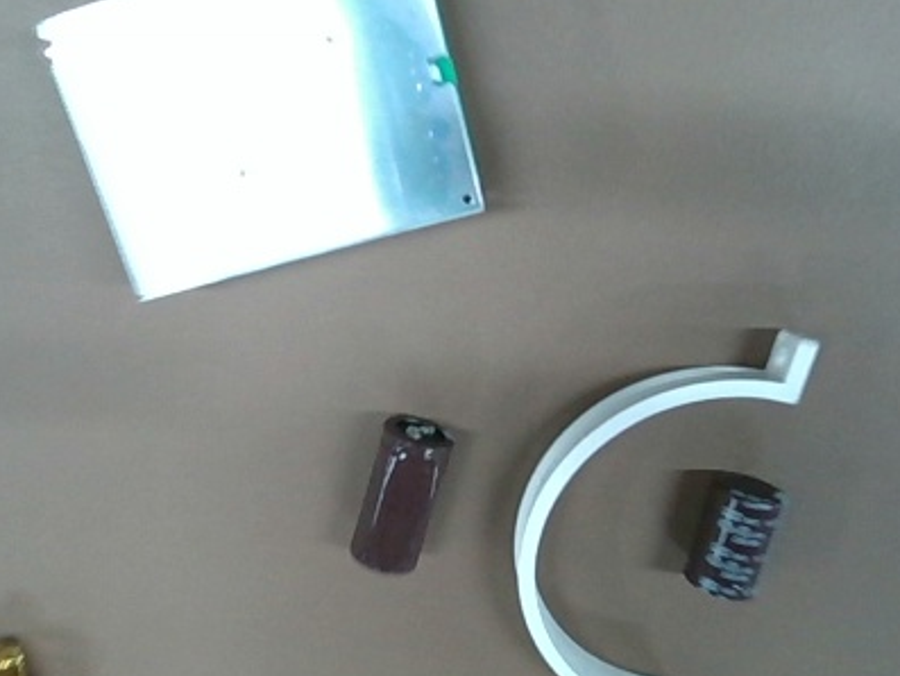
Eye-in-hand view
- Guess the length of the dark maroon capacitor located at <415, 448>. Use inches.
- 2.6 inches
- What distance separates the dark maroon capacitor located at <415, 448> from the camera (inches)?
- 13.9 inches
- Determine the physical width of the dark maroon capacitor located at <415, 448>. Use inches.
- 1.1 inches
